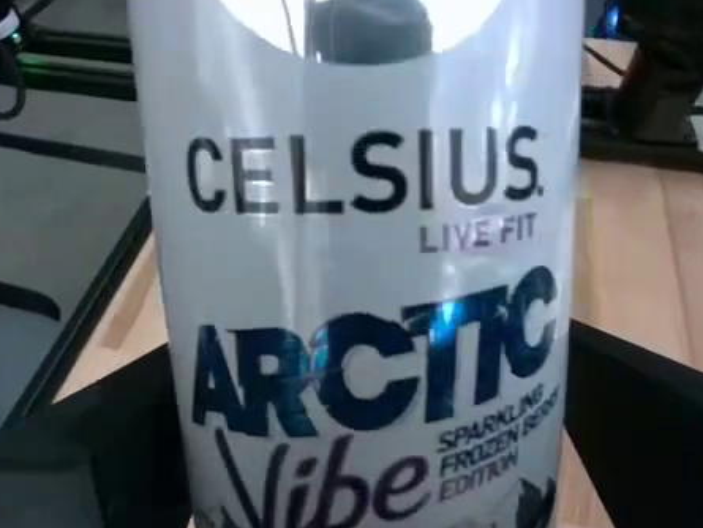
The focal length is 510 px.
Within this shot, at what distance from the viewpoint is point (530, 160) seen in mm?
62

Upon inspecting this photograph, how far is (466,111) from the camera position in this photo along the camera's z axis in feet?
0.187

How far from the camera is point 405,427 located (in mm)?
62

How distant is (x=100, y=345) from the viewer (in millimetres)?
326

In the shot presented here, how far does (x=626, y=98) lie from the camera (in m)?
0.399

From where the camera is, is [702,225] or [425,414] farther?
[702,225]

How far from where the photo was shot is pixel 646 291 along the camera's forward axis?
0.343 metres

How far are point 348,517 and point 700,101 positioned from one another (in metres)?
0.468

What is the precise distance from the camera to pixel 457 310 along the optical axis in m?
0.061

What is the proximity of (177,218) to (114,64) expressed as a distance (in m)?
0.533

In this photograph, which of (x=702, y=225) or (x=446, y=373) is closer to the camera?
(x=446, y=373)

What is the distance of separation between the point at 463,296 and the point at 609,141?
16.28 inches

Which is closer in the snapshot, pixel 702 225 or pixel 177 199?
pixel 177 199

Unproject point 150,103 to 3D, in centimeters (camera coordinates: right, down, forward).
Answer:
(-2.4, -2.0, 6.2)

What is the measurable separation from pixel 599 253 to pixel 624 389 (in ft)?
1.024

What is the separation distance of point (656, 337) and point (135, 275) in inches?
13.64

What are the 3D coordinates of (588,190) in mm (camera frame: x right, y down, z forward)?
(185, -57, 399)

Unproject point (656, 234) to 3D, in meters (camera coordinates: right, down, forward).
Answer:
(0.222, -0.021, 0.371)

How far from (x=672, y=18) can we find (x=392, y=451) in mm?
382

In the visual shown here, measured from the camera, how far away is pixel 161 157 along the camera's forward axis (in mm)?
62

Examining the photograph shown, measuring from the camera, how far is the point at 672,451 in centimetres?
7.1
